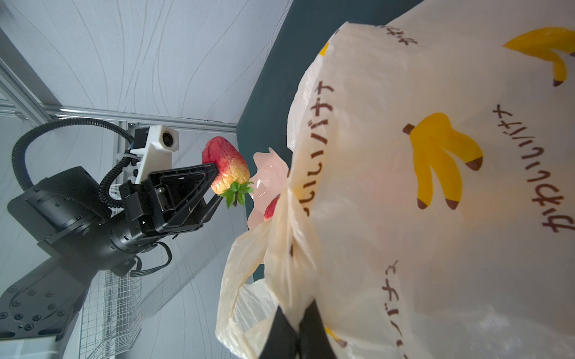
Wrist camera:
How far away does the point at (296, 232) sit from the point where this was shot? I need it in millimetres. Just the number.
81

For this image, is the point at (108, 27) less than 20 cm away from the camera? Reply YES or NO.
NO

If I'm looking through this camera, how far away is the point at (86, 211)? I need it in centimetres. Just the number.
23.5

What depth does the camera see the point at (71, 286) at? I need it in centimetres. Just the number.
22.3

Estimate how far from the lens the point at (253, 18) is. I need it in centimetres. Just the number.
50.0

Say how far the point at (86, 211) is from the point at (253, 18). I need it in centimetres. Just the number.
50.3

